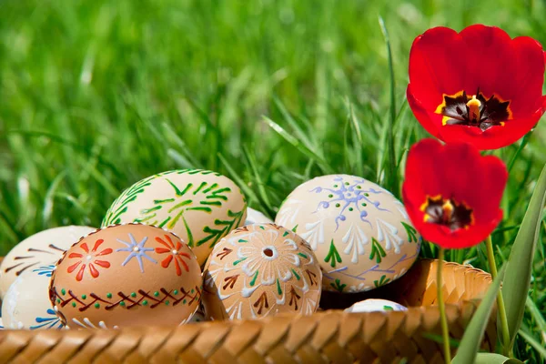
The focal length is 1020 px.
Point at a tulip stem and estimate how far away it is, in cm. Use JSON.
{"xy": [499, 300], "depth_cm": 36.7}
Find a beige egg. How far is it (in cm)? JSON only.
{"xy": [127, 278], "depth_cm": 38.3}
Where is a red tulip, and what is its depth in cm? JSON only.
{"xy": [453, 193], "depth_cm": 34.5}
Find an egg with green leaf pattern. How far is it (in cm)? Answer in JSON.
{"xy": [184, 206], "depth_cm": 43.0}
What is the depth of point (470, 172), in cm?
34.0
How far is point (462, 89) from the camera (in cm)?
38.8
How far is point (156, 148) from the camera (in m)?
0.615
